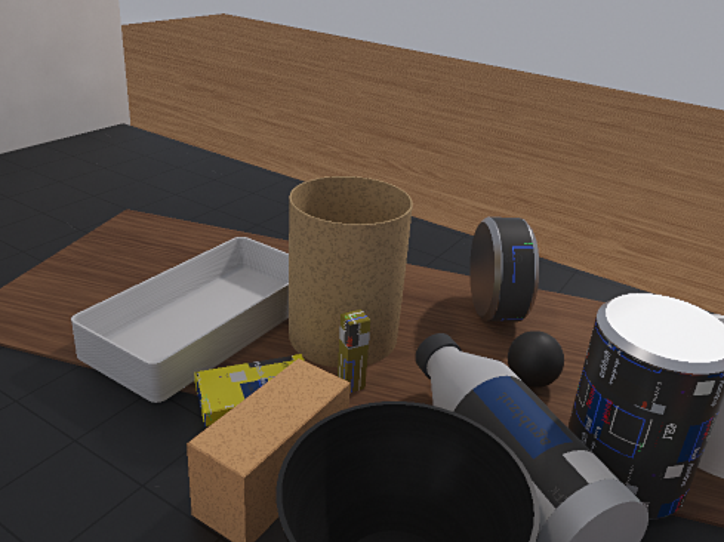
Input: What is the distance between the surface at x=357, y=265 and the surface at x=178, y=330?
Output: around 16.0 centimeters
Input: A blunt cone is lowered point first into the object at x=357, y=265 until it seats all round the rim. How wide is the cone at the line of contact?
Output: around 8.4 centimeters
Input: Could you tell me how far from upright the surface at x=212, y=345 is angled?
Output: around 0°
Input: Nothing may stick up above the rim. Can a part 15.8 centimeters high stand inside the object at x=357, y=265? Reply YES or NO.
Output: NO
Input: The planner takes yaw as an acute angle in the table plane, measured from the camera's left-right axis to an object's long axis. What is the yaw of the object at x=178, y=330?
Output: around 56°
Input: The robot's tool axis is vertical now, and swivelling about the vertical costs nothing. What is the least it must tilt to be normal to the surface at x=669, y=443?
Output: around 90°
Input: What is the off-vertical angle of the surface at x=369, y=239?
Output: around 0°
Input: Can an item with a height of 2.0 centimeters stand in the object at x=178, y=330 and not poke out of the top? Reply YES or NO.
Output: YES
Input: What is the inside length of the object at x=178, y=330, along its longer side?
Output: around 16.9 centimeters
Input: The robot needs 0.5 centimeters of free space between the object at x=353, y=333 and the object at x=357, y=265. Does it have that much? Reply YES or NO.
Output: YES
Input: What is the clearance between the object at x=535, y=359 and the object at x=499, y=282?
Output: around 3.1 centimeters
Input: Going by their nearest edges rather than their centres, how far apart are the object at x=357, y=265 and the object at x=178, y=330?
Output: around 0.6 centimeters
